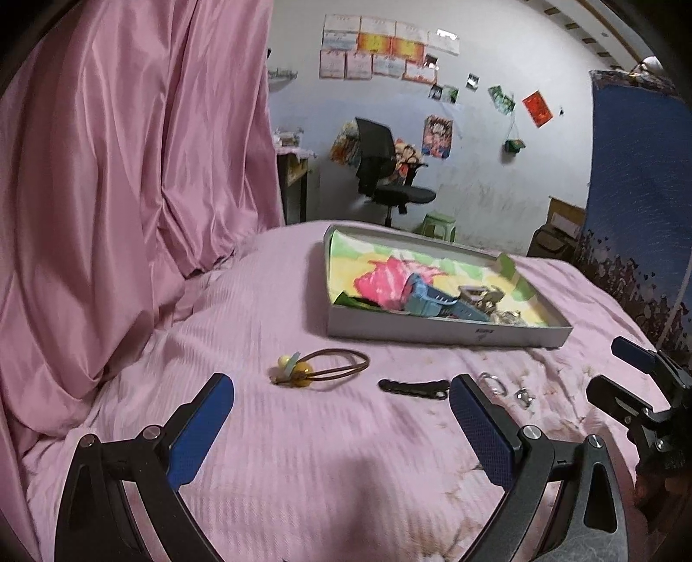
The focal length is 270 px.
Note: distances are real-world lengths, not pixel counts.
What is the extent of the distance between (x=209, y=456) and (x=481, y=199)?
101.33 inches

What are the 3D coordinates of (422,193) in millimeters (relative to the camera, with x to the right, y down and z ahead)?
(556, -735, 1668)

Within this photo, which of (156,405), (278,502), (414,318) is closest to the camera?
(278,502)

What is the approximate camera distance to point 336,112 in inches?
66.73

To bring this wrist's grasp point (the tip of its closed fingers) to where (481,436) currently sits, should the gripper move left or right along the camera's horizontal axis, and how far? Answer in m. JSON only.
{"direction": "right", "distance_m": 0.050}

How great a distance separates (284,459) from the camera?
128mm

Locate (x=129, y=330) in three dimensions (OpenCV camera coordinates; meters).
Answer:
(-0.273, 0.038, 0.262)

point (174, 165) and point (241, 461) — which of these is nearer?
point (241, 461)

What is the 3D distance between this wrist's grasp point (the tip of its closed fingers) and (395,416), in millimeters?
70

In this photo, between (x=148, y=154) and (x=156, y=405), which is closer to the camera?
(x=156, y=405)

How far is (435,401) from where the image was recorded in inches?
7.23

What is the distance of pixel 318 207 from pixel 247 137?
1.32m

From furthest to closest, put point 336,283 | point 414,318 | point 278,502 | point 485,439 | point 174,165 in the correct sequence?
point 174,165 > point 336,283 > point 414,318 > point 278,502 > point 485,439

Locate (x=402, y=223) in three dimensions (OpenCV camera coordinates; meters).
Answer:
(0.513, -0.648, 2.135)

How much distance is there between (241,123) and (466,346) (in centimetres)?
100.7

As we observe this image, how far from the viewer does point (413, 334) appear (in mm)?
249

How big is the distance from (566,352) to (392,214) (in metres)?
1.96

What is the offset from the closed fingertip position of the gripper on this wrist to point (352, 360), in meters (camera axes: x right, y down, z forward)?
(0.009, 0.015, 0.091)

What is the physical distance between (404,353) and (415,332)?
2.4 cm

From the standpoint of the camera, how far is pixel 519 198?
203.0cm

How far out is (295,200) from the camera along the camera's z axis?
2022 mm

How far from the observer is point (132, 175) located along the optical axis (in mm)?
323

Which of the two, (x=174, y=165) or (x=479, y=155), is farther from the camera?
(x=479, y=155)

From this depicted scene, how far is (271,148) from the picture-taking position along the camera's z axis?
32.37 inches

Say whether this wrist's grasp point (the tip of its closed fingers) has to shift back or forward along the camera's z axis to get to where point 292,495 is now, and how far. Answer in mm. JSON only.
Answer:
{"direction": "back", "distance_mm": 22}

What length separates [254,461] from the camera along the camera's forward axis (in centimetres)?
12.4

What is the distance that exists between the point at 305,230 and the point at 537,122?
9.000ft
